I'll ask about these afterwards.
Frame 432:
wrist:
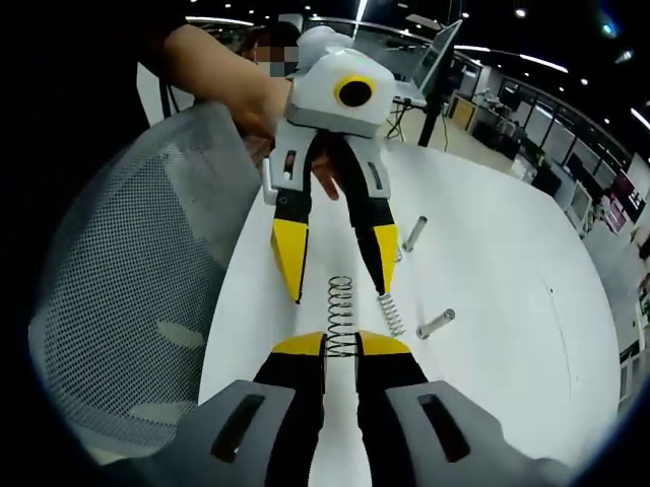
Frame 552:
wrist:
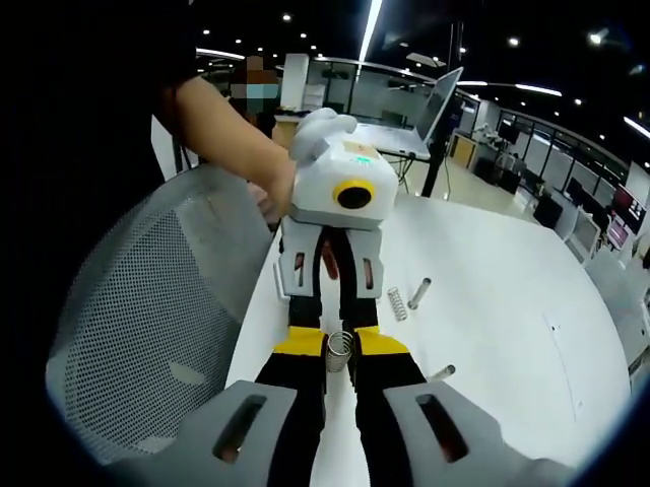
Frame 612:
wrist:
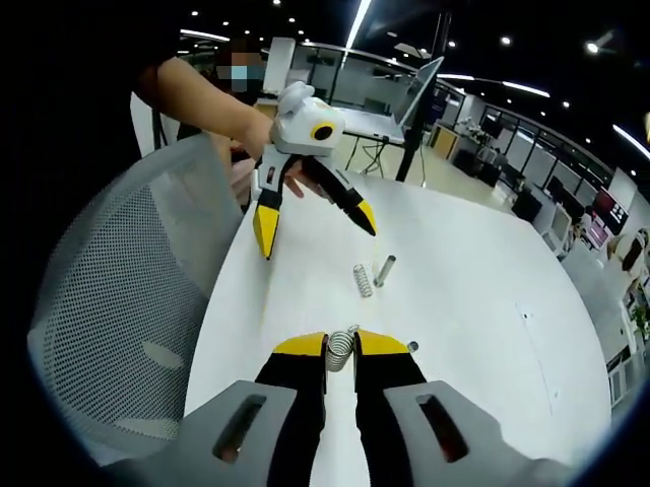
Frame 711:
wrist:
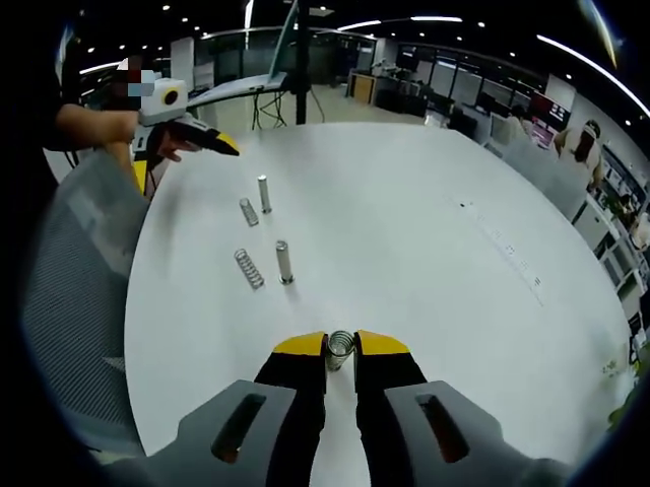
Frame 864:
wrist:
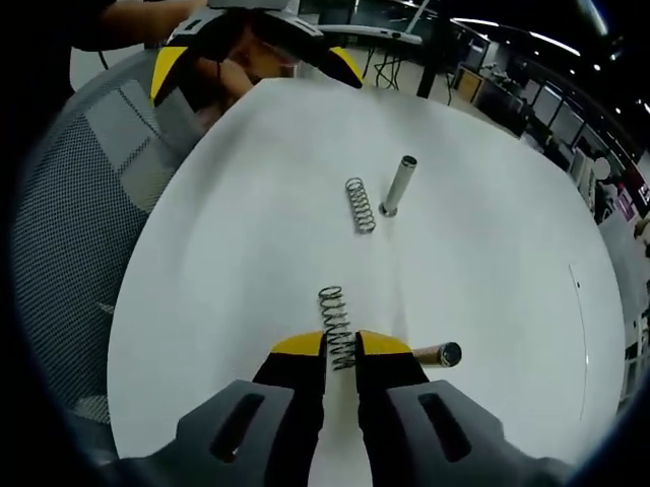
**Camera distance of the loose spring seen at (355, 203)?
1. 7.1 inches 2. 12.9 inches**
1

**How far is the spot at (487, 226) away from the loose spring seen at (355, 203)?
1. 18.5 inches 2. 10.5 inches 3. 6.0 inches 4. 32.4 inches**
3

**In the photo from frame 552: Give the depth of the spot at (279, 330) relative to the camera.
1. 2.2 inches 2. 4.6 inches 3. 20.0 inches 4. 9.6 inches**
4

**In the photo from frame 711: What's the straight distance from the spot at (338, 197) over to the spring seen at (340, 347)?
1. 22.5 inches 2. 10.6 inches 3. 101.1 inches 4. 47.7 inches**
2

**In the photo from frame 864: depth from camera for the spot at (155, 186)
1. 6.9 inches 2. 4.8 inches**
1

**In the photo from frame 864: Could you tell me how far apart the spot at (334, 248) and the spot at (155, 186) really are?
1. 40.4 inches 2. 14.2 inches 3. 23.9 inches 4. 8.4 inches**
4

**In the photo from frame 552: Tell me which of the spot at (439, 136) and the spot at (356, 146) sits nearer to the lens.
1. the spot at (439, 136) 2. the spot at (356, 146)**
2

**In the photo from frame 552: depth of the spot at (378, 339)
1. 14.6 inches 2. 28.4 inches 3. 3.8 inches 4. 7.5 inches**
3

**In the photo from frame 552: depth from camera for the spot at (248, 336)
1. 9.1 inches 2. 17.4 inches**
1

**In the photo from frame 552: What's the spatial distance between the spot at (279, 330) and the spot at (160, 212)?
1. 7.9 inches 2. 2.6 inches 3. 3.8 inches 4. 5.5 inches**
1

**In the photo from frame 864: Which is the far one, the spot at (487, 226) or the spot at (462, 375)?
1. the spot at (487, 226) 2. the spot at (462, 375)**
1

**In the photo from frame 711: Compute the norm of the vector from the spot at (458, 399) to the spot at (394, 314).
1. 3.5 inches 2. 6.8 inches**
2

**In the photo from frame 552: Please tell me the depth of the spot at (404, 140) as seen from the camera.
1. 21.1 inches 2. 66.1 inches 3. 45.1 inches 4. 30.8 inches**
1

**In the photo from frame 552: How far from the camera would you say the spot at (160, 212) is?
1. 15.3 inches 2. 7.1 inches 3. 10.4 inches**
2

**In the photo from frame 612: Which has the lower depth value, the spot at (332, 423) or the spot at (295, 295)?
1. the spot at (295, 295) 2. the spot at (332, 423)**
2

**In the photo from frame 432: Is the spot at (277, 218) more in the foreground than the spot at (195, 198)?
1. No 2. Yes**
2

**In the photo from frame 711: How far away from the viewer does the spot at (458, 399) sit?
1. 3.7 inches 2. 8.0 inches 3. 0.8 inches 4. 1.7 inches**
4

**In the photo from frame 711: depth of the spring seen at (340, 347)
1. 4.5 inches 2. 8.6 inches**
1

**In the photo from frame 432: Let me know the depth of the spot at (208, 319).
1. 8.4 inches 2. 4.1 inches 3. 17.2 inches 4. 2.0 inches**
1

